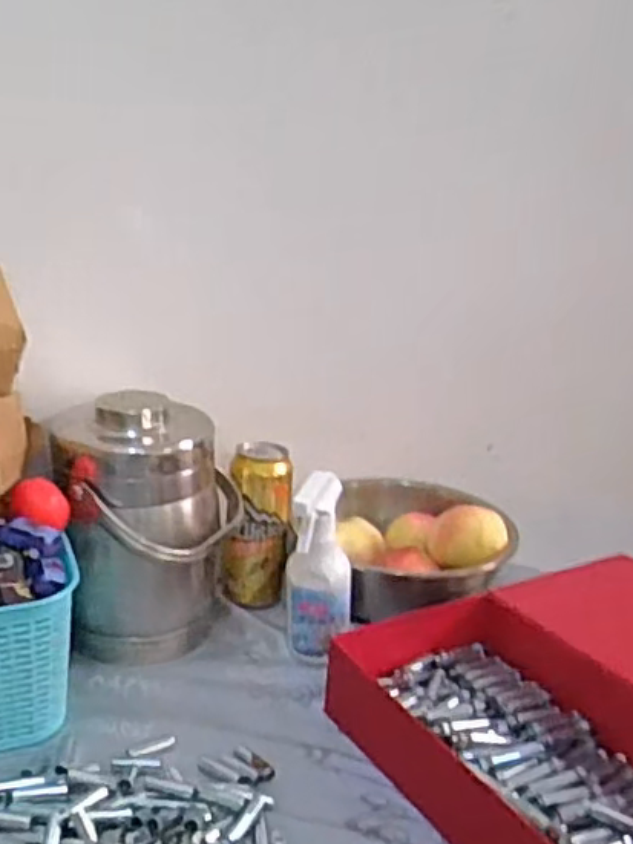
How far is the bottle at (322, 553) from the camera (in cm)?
81.6
